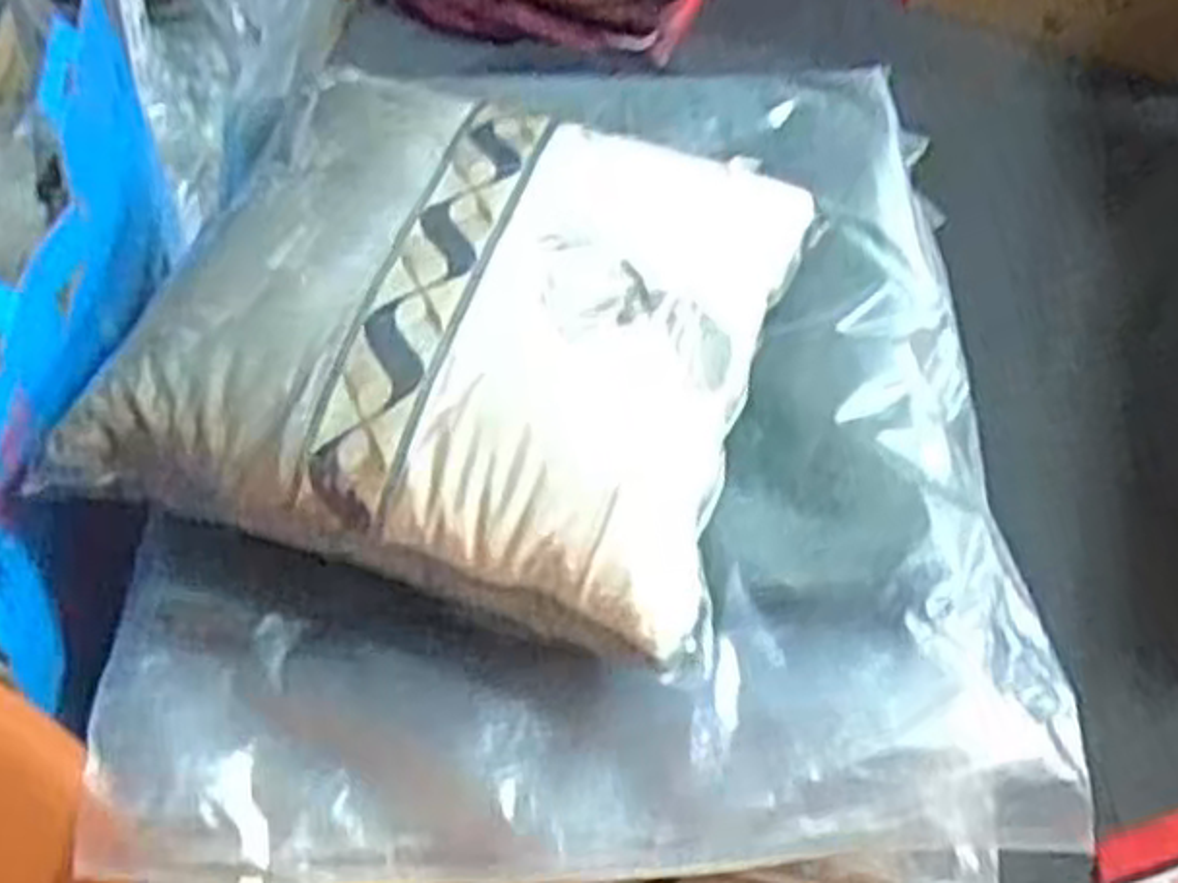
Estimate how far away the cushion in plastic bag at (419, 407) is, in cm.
85.7
